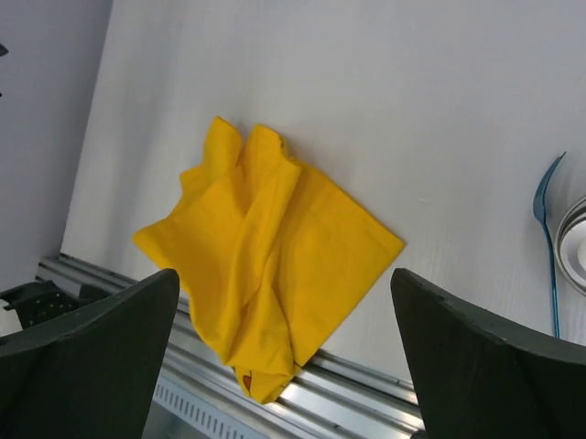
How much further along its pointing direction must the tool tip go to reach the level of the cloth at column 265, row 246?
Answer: about 6.5 in
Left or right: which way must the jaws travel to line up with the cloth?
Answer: left
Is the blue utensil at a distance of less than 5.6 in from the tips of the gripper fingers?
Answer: no
